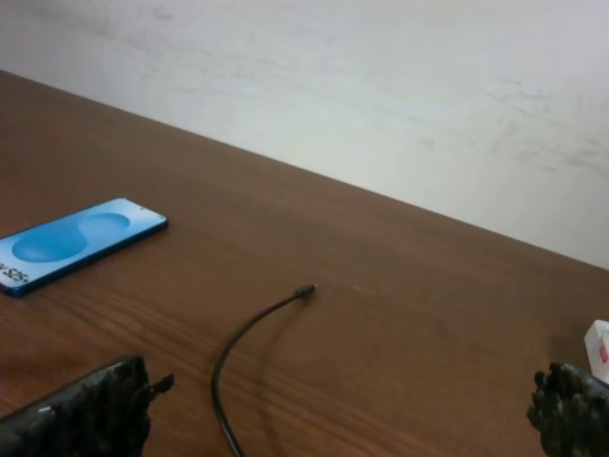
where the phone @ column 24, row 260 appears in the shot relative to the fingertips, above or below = Above.
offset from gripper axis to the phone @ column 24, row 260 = 27.4 centimetres left / 9.7 centimetres down.
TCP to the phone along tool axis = 22.6 centimetres.
